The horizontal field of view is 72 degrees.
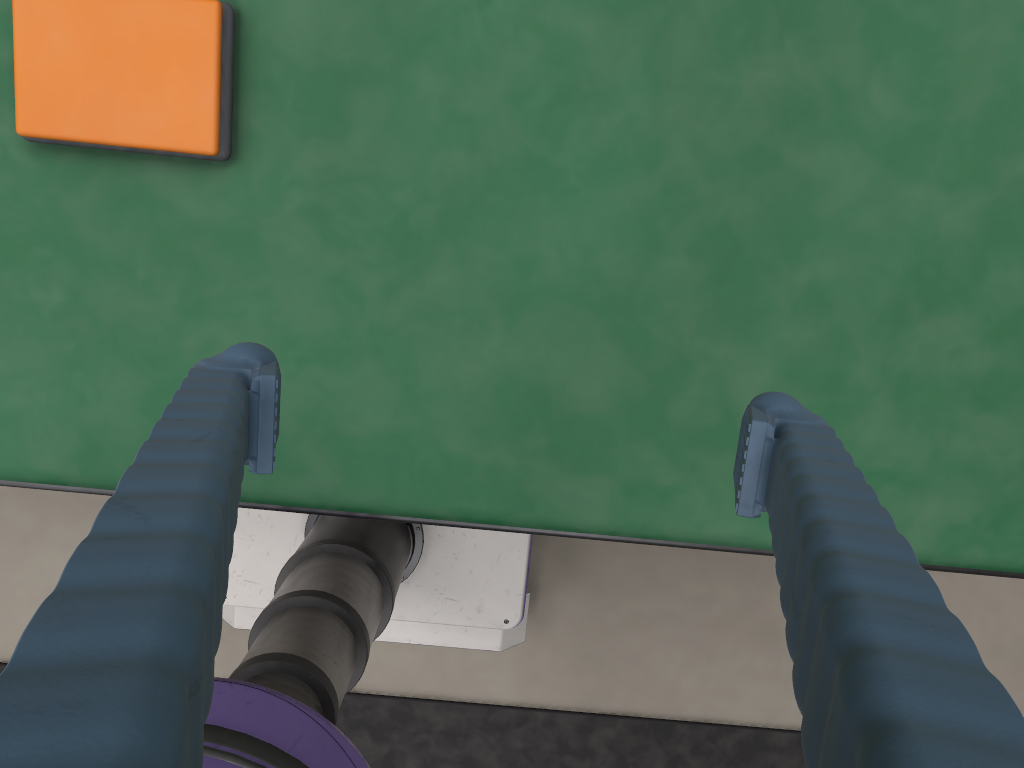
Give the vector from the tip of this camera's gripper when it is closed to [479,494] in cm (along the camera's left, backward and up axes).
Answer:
(2.4, -22.8, -6.7)

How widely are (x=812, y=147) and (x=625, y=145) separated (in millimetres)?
128

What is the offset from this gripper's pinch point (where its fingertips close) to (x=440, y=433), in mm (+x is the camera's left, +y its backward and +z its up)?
(52, -219, -20)

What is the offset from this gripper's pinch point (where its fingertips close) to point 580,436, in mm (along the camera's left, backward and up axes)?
(-51, -220, -23)

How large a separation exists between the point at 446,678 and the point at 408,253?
4.022ft

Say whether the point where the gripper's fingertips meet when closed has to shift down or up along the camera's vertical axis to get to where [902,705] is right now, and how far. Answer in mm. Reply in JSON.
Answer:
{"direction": "down", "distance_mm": 27}

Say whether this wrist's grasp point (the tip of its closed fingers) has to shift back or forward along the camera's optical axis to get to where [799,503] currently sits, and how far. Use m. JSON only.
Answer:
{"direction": "back", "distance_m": 0.117}

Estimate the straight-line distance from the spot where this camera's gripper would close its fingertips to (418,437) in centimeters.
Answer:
23.1

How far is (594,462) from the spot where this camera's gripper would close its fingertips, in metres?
0.236

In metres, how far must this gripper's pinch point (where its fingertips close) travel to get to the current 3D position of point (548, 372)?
0.214

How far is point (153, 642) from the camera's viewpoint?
9.3cm

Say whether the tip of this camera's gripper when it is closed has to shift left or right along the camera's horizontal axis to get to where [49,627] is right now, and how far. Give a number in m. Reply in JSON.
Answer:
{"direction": "left", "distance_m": 0.060}

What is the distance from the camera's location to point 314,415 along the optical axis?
519 mm

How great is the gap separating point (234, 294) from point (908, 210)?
1.562 ft

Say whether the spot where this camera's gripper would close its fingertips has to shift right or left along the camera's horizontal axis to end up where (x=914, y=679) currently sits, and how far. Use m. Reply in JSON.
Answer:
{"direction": "right", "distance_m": 0.058}

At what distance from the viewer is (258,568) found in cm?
119.2

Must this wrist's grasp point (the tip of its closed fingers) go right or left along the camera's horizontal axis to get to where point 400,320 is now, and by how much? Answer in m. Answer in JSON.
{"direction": "left", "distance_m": 0.079}

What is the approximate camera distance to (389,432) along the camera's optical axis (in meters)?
0.521

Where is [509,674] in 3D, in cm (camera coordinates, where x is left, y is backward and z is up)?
(0.5, -149.3, -61.1)

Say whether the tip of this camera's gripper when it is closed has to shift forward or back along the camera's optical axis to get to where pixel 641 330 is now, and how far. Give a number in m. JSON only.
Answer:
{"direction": "forward", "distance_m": 0.206}
